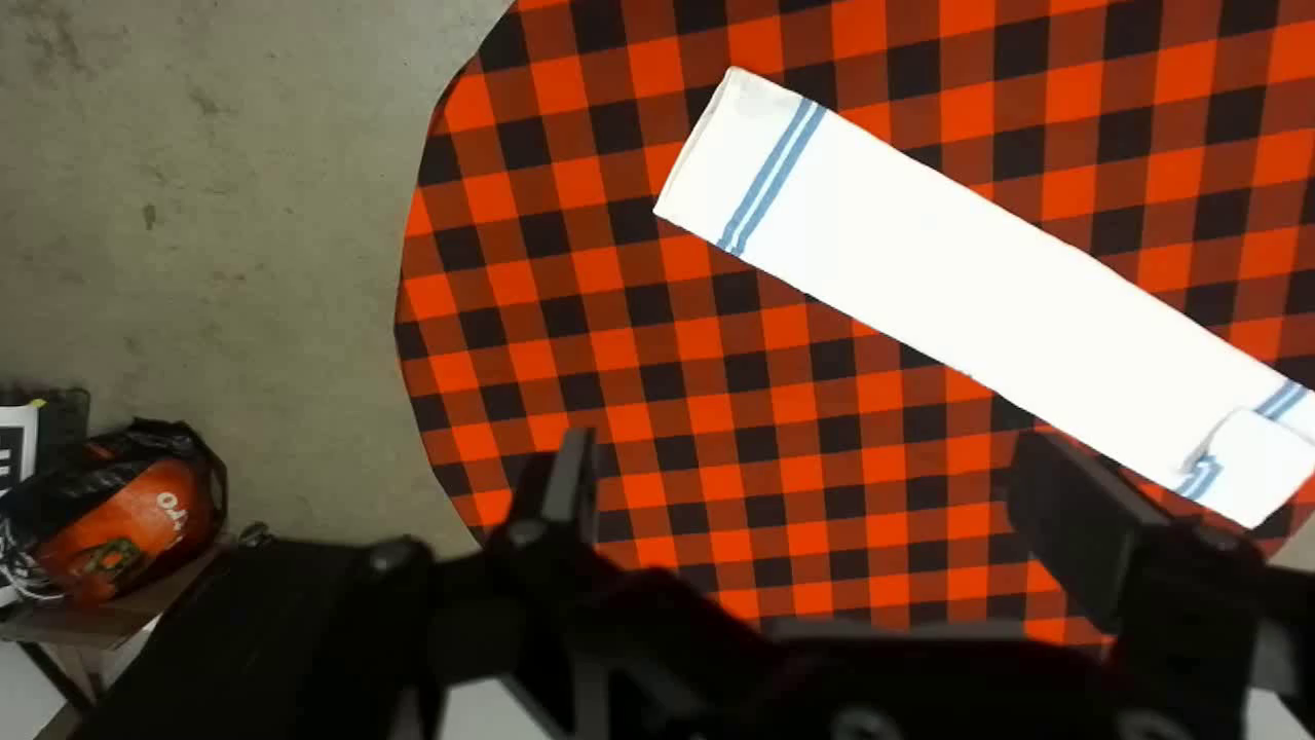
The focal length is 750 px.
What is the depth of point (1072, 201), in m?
0.63
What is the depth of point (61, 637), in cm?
146.2
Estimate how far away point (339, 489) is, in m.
1.71
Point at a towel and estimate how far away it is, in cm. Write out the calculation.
Location: (796, 191)
Edges: (965, 372), (1040, 230)
Size in pixels = √((1040 − 965)² + (372 − 230)²) = 161 px
True size ≈ 13.8 cm
Distance from the camera = focal length × true size ÷ size in pixels = 750 × 13.8 ÷ 161 = 64.3 cm
